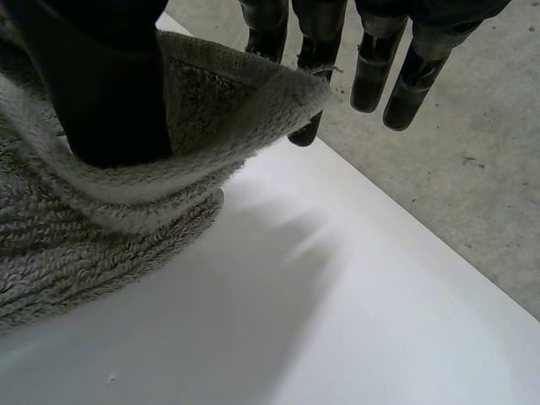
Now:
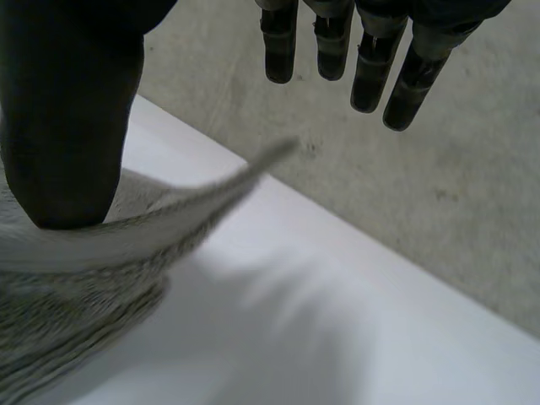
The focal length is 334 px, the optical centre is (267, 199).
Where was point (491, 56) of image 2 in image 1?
out of view
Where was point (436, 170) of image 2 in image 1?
[469, 134]
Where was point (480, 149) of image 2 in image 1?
[522, 118]
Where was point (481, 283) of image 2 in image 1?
[487, 253]
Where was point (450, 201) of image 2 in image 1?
[476, 168]
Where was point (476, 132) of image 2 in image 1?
[522, 98]
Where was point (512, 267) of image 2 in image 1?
[522, 241]
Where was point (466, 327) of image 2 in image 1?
[467, 292]
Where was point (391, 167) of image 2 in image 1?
[421, 124]
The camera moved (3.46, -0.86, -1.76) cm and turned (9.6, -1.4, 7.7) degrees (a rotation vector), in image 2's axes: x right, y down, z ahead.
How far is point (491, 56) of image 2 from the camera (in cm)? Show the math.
Match in image 1: out of view, so can't triangulate
Depth ≈ 42.2 cm
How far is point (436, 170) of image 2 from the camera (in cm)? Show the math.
Match in image 1: (469, 134)
Lens distortion: small
With the camera's turn undone = (469, 134) rotated by (-9.6, 1.4, -7.7) degrees = (468, 164)
Parallax in x = 468 - 436 = 32 px
Pixels from centre = 468 - 267 = 201 px
Depth = (focal length · move right - pixels from centre · move ahead) / parallax = (334 · 3.46 - 201 · (-1.76)) / 32 = (1155.64 - (-353.76)) / 32 = 1509.4 / 32 = 47.2 cm
